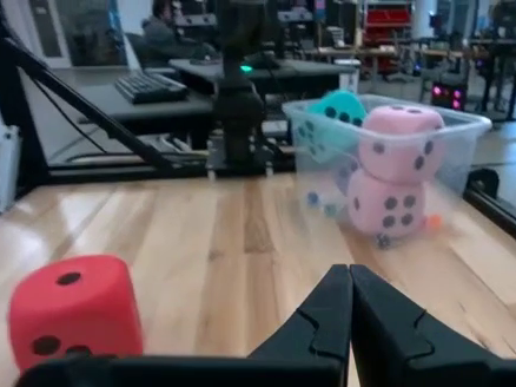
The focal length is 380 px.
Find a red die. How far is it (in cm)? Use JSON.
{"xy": [72, 310], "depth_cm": 26.6}
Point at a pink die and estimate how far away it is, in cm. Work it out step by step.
Location: (384, 204)
Edges: (348, 197), (423, 216)
Size in pixels = √((423 − 348)² + (216 − 197)²) = 77 px
Actual size ≈ 10.2 cm
Distance from the camera = focal length × actual size ÷ size in pixels = 380 × 10.2 ÷ 77 = 50.3 cm
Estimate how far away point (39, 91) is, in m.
0.65
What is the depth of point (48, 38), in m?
4.72
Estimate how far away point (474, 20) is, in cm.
485.6
